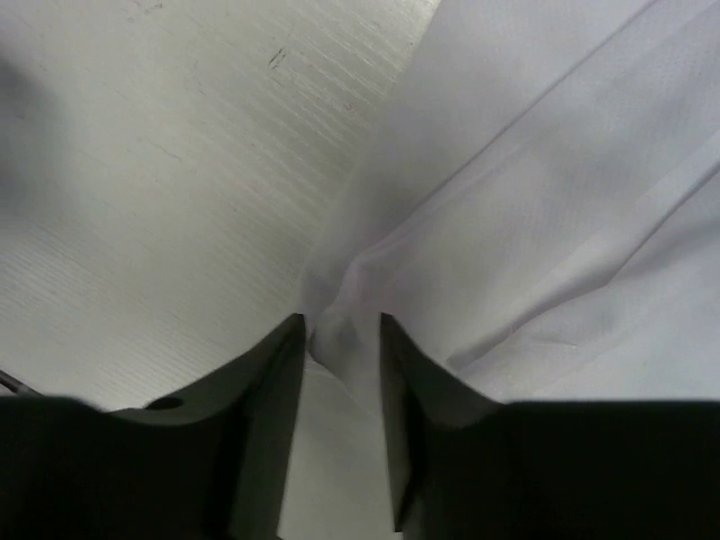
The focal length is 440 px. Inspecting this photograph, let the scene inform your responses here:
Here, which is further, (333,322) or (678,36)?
(333,322)

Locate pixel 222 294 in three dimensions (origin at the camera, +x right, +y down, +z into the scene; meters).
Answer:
(-0.054, 0.007, 0.172)

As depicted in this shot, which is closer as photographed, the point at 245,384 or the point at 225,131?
the point at 245,384

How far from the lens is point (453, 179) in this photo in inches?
5.43

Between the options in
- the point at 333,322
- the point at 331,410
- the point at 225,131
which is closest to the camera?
the point at 225,131

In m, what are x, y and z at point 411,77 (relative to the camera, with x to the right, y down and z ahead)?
(0.015, -0.058, 0.127)

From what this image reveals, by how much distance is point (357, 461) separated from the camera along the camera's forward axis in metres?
0.200

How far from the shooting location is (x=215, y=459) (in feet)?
0.200

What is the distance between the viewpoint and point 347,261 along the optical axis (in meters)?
0.157

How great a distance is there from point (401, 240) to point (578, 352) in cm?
7.6

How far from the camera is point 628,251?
13.8 centimetres

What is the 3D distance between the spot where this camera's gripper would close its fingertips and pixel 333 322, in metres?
0.018

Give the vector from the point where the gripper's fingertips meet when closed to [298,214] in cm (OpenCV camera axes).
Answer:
(-1.5, -3.8, 0.3)

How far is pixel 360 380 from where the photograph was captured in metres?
0.176

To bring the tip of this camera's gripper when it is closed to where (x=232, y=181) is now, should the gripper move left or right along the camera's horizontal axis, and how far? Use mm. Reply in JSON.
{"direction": "left", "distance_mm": 38}

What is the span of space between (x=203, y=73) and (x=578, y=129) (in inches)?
4.51

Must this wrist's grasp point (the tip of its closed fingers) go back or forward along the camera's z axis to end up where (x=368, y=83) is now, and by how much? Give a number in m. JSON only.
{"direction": "back", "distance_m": 0.019}

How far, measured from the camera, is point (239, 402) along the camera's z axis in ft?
0.251

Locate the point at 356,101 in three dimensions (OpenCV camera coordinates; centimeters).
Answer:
(-0.1, -5.3, 13.3)

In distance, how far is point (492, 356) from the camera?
6.44 inches

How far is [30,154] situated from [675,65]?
209mm

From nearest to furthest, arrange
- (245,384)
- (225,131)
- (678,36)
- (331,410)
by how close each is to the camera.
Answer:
(245,384) < (678,36) < (225,131) < (331,410)

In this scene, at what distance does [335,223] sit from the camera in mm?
151

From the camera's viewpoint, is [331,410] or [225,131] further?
[331,410]

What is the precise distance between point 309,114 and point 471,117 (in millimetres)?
49

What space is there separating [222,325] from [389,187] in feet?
0.294

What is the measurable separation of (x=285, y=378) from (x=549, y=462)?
0.092 meters
